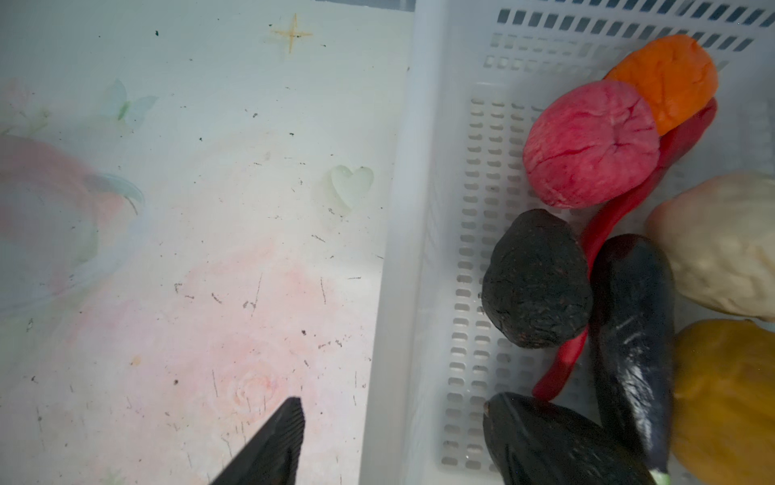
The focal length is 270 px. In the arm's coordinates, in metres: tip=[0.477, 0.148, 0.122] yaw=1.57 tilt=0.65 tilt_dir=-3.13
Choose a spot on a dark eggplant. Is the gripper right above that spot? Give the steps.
Dark eggplant: pixel (633, 287)
Going straight down, the gripper lands at: (392, 394)
Error right in the image ≈ 0.127 m
Error up in the image ≈ 0.042 m
Image right, in the arm's axes = (cos(yaw), sin(yaw)) = (cos(1.57), sin(1.57)) = (0.001, 1.000)
Image up, in the arm's axes = (-sin(yaw), cos(yaw)) = (-1.000, 0.001)
Move = error right * image right + error up * image up = 0.127 * (0.001, 1.000) + 0.042 * (-1.000, 0.001) = (-0.042, 0.127) m
Goal = tip + move = (0.477, 0.148) + (-0.042, 0.127) = (0.435, 0.275) m
Length of the move = sqrt((-0.042)^2 + 0.127^2) = 0.134 m
Lined up (within 0.02 m)? 0.134 >= 0.02, so no
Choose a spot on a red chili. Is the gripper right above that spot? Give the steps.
Red chili: pixel (684, 135)
Going straight down, the gripper lands at: (392, 394)
Error right in the image ≈ 0.177 m
Error up in the image ≈ 0.129 m
Image right, in the arm's axes = (cos(yaw), sin(yaw)) = (cos(1.57), sin(1.57)) = (0.001, 1.000)
Image up, in the arm's axes = (-sin(yaw), cos(yaw)) = (-1.000, 0.001)
Move = error right * image right + error up * image up = 0.177 * (0.001, 1.000) + 0.129 * (-1.000, 0.001) = (-0.129, 0.177) m
Goal = tip + move = (0.477, 0.148) + (-0.129, 0.177) = (0.348, 0.325) m
Length of the move = sqrt((-0.129)^2 + 0.177^2) = 0.219 m
Lined up (within 0.02 m)? 0.219 >= 0.02, so no
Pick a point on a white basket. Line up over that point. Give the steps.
White basket: pixel (499, 56)
Going straight down, the gripper lands at: (392, 394)
Error right in the image ≈ 0.073 m
Error up in the image ≈ 0.190 m
Image right, in the arm's axes = (cos(yaw), sin(yaw)) = (cos(1.57), sin(1.57)) = (0.001, 1.000)
Image up, in the arm's axes = (-sin(yaw), cos(yaw)) = (-1.000, 0.001)
Move = error right * image right + error up * image up = 0.073 * (0.001, 1.000) + 0.190 * (-1.000, 0.001) = (-0.190, 0.073) m
Goal = tip + move = (0.477, 0.148) + (-0.190, 0.073) = (0.287, 0.221) m
Length of the move = sqrt((-0.190)^2 + 0.073^2) = 0.204 m
Lined up before moving (within 0.02 m)? 0.204 >= 0.02, so no
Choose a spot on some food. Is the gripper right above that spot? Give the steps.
Food: pixel (590, 154)
Going straight down, the gripper lands at: (392, 394)
Error right in the image ≈ 0.107 m
Error up in the image ≈ 0.108 m
Image right, in the arm's axes = (cos(yaw), sin(yaw)) = (cos(1.57), sin(1.57)) = (0.001, 1.000)
Image up, in the arm's axes = (-sin(yaw), cos(yaw)) = (-1.000, 0.001)
Move = error right * image right + error up * image up = 0.107 * (0.001, 1.000) + 0.108 * (-1.000, 0.001) = (-0.108, 0.107) m
Goal = tip + move = (0.477, 0.148) + (-0.108, 0.107) = (0.369, 0.255) m
Length of the move = sqrt((-0.108)^2 + 0.107^2) = 0.152 m
Lined up (within 0.02 m)? 0.152 >= 0.02, so no
